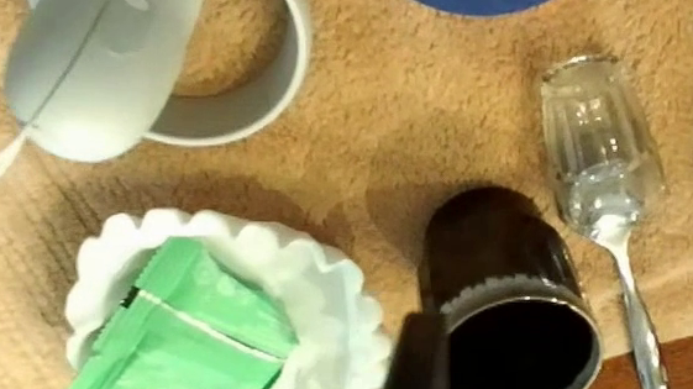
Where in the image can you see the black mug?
(512, 317)

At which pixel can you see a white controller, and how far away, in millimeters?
(129,35), 275 millimeters

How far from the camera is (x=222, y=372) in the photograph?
425 mm

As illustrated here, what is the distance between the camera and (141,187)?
0.41m

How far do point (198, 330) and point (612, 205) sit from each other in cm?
19.0

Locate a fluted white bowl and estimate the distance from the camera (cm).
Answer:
(339,308), 39.6 cm

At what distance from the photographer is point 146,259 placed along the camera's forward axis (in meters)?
0.41

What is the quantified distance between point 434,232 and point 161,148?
119mm

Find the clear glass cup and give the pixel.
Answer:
(600, 124)

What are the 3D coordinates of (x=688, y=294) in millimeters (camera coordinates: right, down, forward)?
(179, 52, 454)

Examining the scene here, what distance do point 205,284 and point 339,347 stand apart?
0.208ft

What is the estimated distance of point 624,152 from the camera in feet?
1.20

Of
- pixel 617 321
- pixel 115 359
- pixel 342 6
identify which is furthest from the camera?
pixel 617 321

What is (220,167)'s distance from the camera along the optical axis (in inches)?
15.80

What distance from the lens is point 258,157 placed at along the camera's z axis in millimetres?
397

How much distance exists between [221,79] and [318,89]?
3.8cm

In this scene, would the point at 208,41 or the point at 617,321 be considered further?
the point at 617,321

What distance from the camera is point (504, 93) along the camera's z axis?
384 millimetres

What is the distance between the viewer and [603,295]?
449mm

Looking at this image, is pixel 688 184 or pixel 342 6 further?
pixel 688 184

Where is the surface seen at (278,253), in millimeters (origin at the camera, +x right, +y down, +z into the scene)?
(-28, 26, 407)
